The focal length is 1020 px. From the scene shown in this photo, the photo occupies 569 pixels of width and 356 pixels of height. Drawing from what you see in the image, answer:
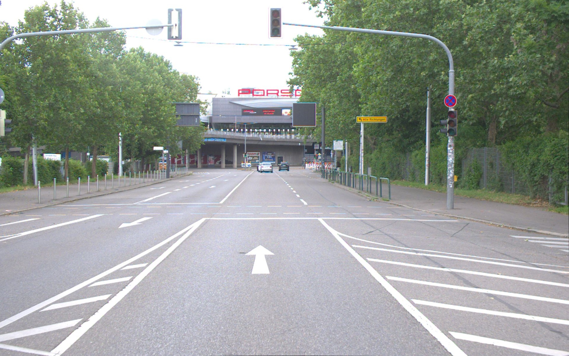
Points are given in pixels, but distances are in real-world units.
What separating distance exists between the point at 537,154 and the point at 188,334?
100 feet

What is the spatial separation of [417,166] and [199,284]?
181 ft

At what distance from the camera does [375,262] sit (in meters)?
16.0

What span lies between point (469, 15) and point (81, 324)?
98.7 ft

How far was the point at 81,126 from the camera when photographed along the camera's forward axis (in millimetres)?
55428

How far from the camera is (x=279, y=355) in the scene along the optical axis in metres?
8.22

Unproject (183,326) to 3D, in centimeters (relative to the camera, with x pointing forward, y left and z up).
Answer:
(967, 95, -143)

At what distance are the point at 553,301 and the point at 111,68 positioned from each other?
57.8 metres

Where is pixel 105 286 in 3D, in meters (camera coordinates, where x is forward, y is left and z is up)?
(12.85, 2.23, -1.40)

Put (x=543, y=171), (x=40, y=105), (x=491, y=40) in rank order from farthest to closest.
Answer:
(x=40, y=105) → (x=543, y=171) → (x=491, y=40)

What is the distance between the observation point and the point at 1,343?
8745 mm

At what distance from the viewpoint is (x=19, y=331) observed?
30.8ft

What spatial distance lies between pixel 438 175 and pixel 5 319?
4809 centimetres

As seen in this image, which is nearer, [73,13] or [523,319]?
[523,319]

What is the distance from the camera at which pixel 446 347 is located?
8.64 m

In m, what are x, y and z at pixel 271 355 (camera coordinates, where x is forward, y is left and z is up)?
(8.19, 0.09, -1.45)

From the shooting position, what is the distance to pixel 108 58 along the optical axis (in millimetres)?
67297

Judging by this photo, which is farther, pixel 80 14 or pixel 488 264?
pixel 80 14

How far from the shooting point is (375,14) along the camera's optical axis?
1604 inches

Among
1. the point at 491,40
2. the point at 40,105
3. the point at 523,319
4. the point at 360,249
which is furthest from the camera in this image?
the point at 40,105

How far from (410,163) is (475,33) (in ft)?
104

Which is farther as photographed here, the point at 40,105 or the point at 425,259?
the point at 40,105

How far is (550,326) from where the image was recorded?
9.83m
